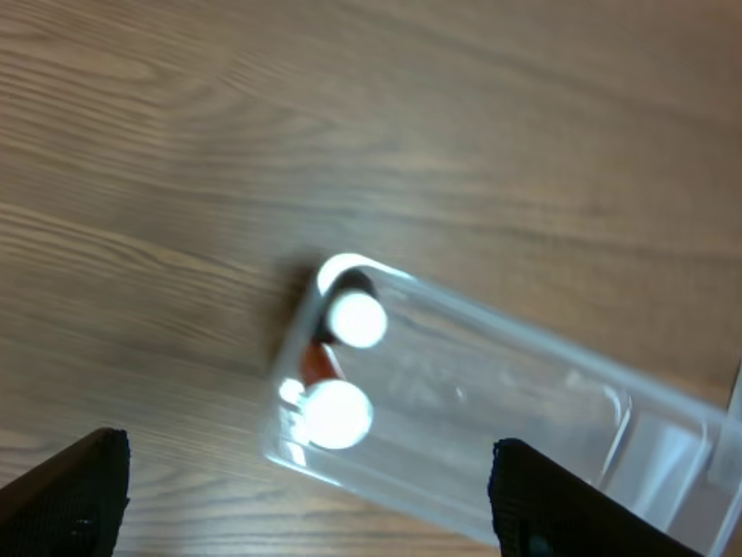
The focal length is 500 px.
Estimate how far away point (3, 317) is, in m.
0.36
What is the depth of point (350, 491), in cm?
39.8
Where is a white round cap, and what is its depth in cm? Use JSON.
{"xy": [334, 404], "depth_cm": 24.6}
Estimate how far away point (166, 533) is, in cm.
38.3
